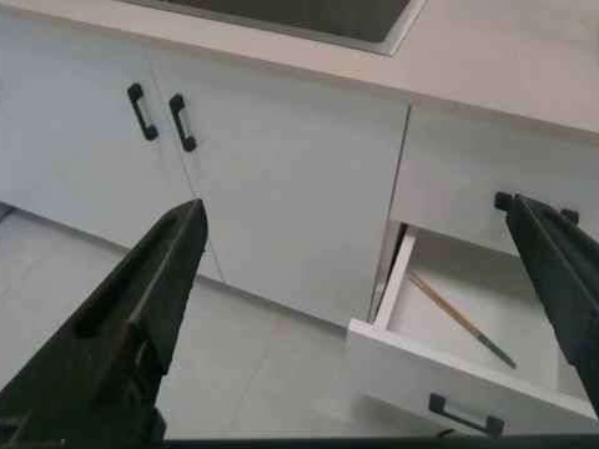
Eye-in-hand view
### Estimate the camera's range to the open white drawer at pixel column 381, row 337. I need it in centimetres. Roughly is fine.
50 cm

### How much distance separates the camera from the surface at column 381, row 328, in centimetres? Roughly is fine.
51 cm

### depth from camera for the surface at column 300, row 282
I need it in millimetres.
873 mm

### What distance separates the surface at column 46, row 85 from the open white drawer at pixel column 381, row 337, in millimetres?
693 mm

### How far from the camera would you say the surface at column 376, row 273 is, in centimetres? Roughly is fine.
74 cm

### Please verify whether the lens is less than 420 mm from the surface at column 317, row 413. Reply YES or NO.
NO

